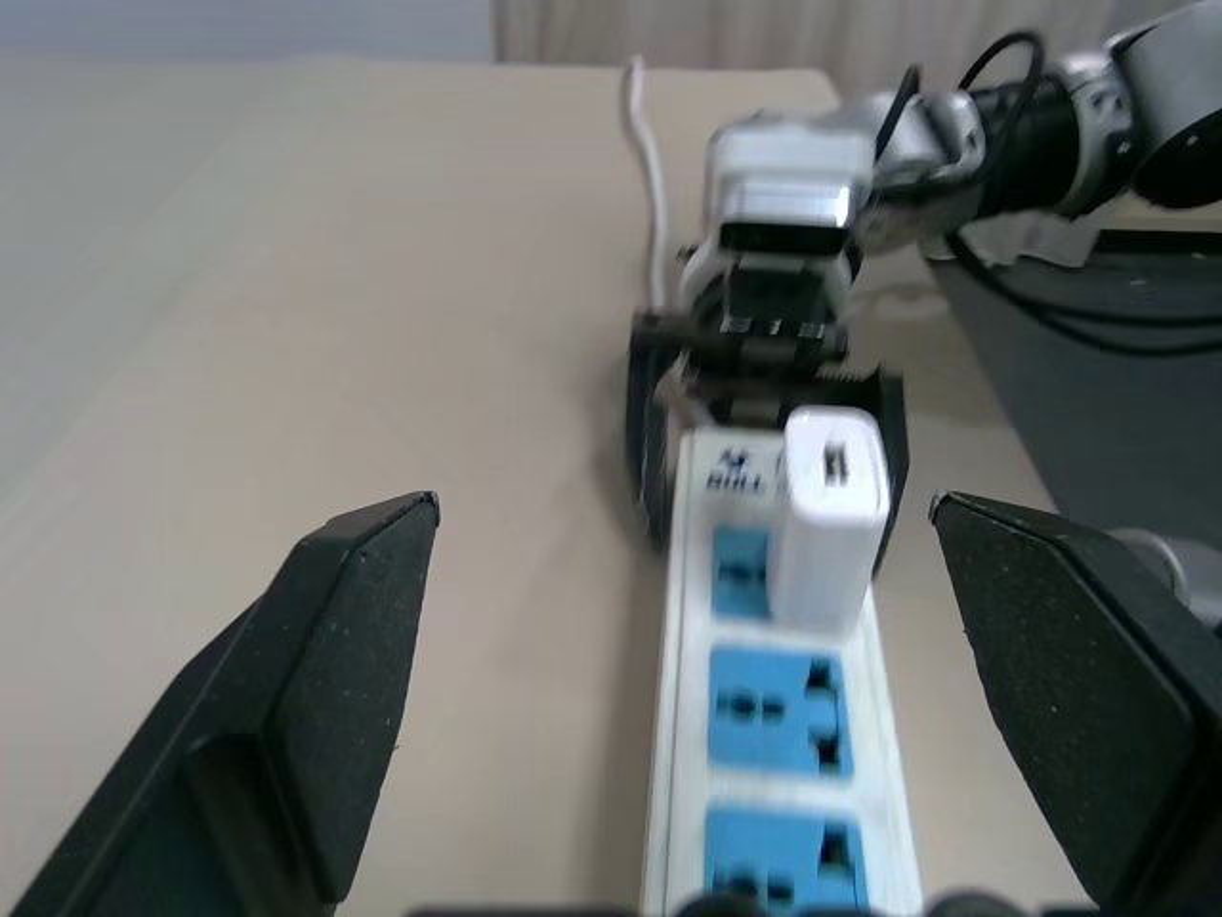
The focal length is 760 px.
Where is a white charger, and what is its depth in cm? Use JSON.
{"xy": [833, 491], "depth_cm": 17.4}
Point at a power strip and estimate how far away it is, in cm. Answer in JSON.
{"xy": [778, 801], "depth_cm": 16.6}
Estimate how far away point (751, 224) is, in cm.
22.8
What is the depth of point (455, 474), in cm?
28.8
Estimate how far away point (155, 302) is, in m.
0.374
